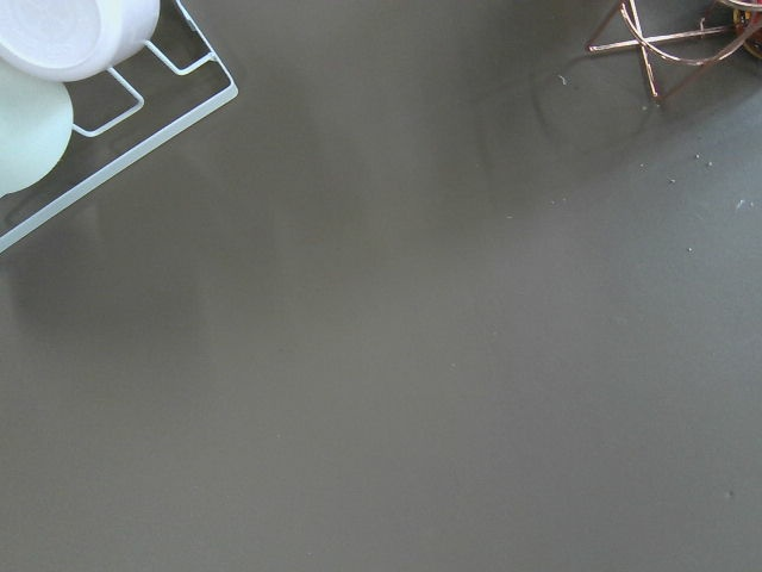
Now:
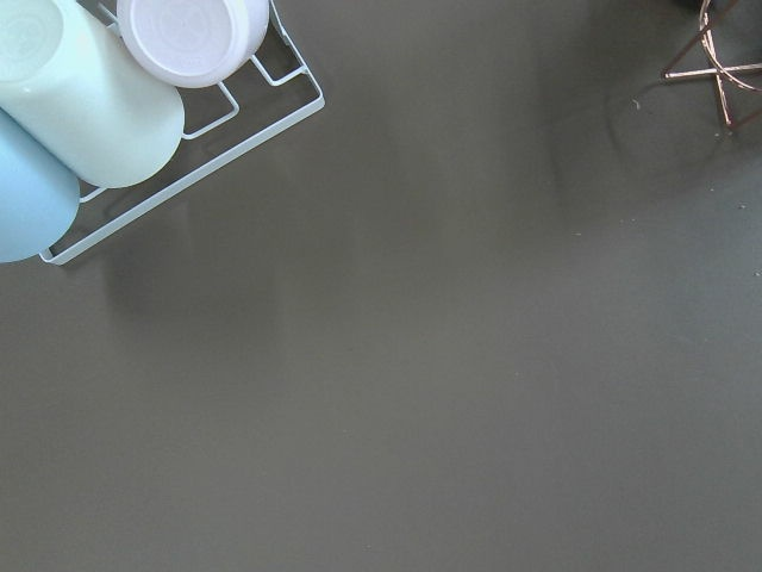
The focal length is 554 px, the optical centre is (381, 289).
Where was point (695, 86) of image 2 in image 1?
[621, 58]
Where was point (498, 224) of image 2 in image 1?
[426, 211]
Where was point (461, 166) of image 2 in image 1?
[385, 152]
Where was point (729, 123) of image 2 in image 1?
[656, 95]
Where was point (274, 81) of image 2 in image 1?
[180, 70]
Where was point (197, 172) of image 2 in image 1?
[102, 171]
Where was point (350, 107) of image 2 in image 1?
[265, 95]
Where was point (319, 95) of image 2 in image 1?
[230, 83]
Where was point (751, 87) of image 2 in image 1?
[675, 58]
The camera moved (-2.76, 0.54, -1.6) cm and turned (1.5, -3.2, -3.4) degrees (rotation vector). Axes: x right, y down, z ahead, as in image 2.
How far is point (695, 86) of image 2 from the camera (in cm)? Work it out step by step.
Same point in image 1: (621, 58)
Lens distortion: small
Corrected for the turn = (621, 58) rotated by (-1.5, 3.2, 3.4) degrees = (669, 85)
Parallax in x = 669 − 695 = -26 px
Pixels from centre = 669 − 381 = 288 px
Depth = (focal length × move right − pixels from centre × move ahead) ÷ parallax = (554 × (-2.76) − 288 × (-1.6)) ÷ (-26) = (-1529.04 − (-460.8)) ÷ (-26) = -1068.24 ÷ (-26) = 41.1 cm
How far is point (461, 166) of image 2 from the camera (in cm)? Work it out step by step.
Same point in image 1: (385, 152)
Lens distortion: small
Corrected for the turn = (385, 152) rotated by (-1.5, 3.2, 3.4) degrees = (424, 168)
Parallax in x = 424 − 461 = -37 px
Pixels from centre = 424 − 381 = 43 px
Depth = (focal length × move right − pixels from centre × move ahead) ÷ parallax = (554 × (-2.76) − 43 × (-1.6)) ÷ (-37) = (-1529.04 − (-68.8)) ÷ (-37) = -1460.24 ÷ (-37) = 39.5 cm
